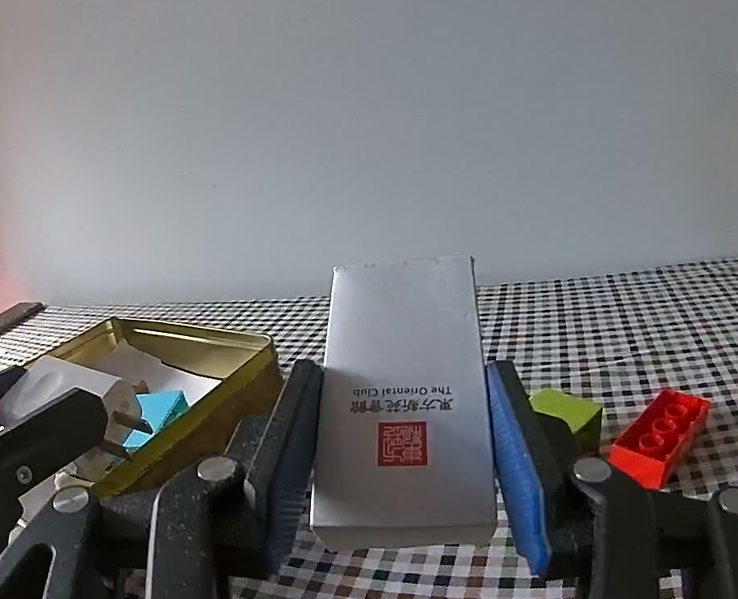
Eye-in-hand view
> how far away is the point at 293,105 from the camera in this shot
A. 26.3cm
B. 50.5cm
B
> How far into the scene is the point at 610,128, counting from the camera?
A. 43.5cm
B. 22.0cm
A
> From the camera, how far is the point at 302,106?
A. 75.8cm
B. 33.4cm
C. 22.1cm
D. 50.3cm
D
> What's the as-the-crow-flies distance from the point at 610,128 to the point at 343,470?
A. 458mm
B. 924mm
A
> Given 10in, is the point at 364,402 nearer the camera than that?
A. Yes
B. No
A
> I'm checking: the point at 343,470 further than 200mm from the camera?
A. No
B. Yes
A
